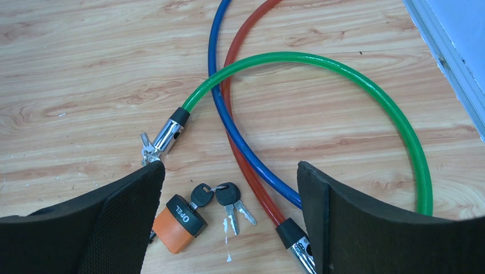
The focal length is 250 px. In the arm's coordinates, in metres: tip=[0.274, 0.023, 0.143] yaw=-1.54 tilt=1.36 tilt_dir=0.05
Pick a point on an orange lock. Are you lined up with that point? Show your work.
Orange lock: at (178, 221)
Where the gripper would land if it went straight down: (248, 210)
Error right in the picture ≈ -0.068 m
Error up in the picture ≈ -0.014 m
Picture right, in the arm's axes = (cos(yaw), sin(yaw)) = (cos(-1.54), sin(-1.54)) = (0.031, -1.000)
Picture up, in the arm's axes = (-sin(yaw), cos(yaw)) = (1.000, 0.031)
Move = error right × picture right + error up × picture up = -0.068 × (0.031, -1.000) + (-0.014) × (1.000, 0.031) = (-0.016, 0.068) m
Target = tip + move = (0.274, 0.023) + (-0.016, 0.068) = (0.258, 0.091) m
Distance to move = √((-0.016)² + 0.068²) = 0.070 m
Lined up (within 0.02 m)? 0.070 ≥ 0.02, so no
